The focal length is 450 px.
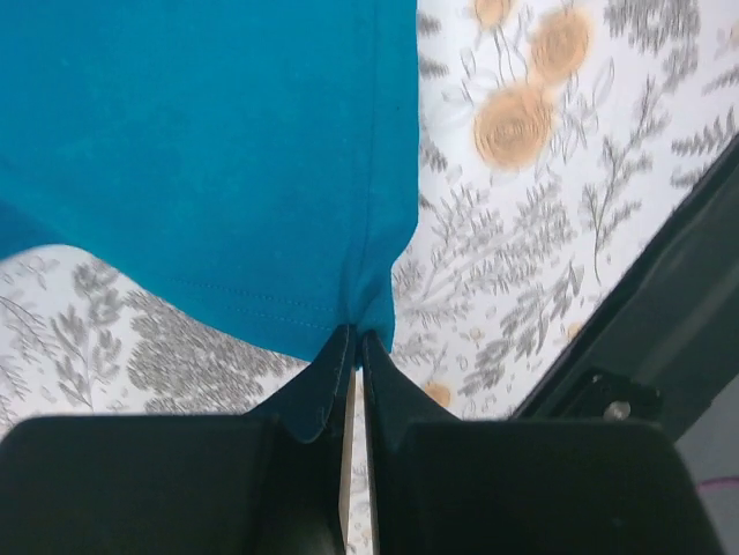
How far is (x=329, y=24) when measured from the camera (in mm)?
190

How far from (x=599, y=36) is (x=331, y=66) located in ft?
0.423

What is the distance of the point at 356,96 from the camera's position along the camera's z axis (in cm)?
19.7

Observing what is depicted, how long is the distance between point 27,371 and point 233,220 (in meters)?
0.157

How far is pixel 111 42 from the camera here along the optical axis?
19.2 centimetres

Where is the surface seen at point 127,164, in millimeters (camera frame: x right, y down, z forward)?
(-110, -55, 212)

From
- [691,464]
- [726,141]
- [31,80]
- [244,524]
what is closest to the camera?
[244,524]

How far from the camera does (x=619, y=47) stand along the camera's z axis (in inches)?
8.48

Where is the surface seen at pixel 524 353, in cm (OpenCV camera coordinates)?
(10.6, 4.6, 29.2)

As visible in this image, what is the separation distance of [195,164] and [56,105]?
0.065 meters

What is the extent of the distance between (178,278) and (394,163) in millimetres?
125

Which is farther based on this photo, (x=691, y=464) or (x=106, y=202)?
(x=691, y=464)

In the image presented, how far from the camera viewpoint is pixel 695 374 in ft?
1.044

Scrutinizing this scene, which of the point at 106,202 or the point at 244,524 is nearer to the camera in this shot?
the point at 244,524

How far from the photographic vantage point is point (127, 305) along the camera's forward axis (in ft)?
0.805

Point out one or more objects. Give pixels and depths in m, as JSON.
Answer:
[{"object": "teal-blue shirt", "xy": [208, 149], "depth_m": 0.209}]

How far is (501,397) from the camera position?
30.6cm

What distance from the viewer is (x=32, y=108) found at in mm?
200
